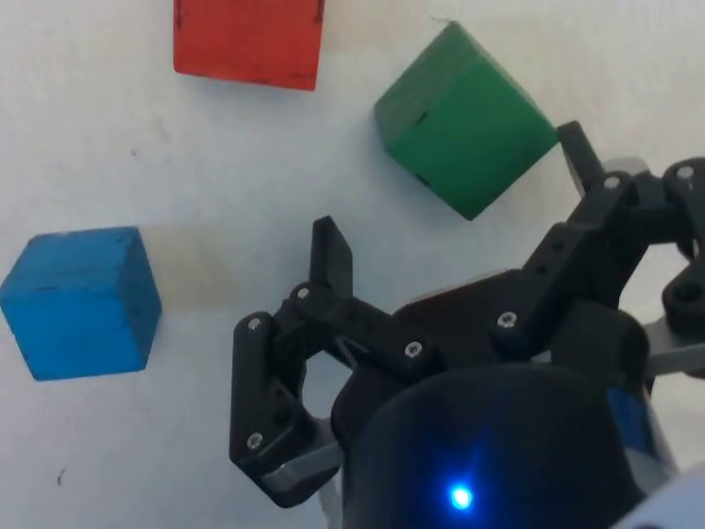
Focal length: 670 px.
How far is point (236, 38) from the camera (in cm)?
22.9
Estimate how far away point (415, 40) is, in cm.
28.4
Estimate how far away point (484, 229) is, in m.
0.339
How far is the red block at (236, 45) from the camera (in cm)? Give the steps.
Actual size ~ 4.9 cm
Edge pixels: (174, 45), (320, 45)
Size in the image = 320 - 174 = 146 px
Distance from the camera = focal length * actual size / size in the image = 670 * 4.9 / 146 = 22.5 cm
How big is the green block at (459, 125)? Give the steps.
Actual size ~ 6.7 cm
Edge pixels: (406, 69), (512, 181)
Size in the image = sqrt((512 - 406)**2 + (181 - 69)**2) = 154 px
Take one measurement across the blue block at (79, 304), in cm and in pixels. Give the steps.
Actual size ~ 6.7 cm
Edge pixels: (72, 232), (87, 375)
Size in the image = sqrt((87 - 72)**2 + (375 - 232)**2) = 144 px
